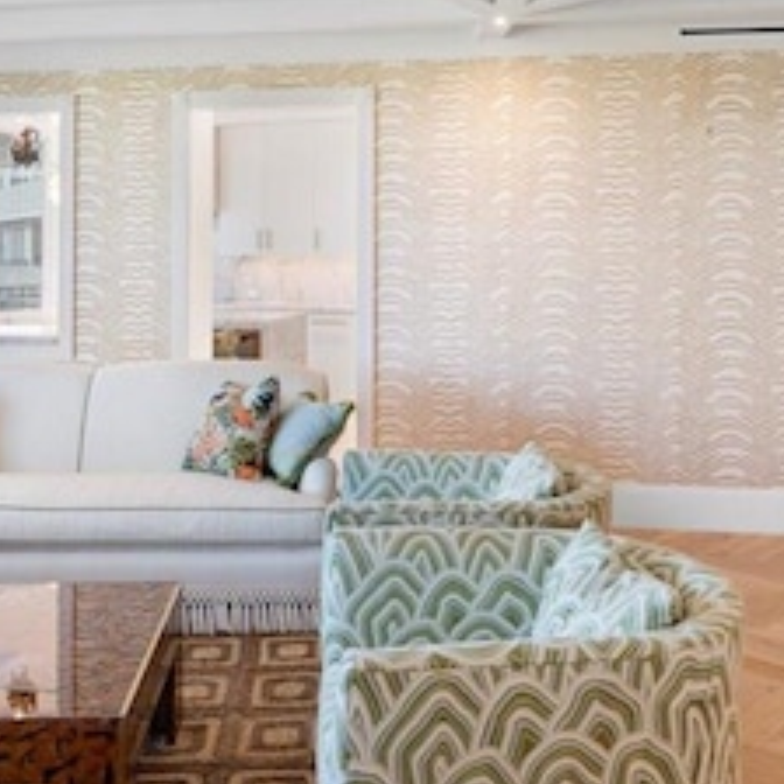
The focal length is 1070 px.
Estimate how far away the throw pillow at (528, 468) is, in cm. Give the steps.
Endpoints: (495, 487), (560, 487)
Real span ≈ 17.8 cm
Apparent span = 560 - 495 = 65 px
Distance from the camera = focal length * real span / apparent span = 1070 * 17.8 / 65 = 293.0 cm
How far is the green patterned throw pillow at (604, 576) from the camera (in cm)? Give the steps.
Endpoints: (537, 608), (680, 608)
Real span ≈ 27.0 cm
Apparent span = 680 - 537 = 143 px
Distance from the camera = focal length * real span / apparent span = 1070 * 27.0 / 143 = 202.0 cm
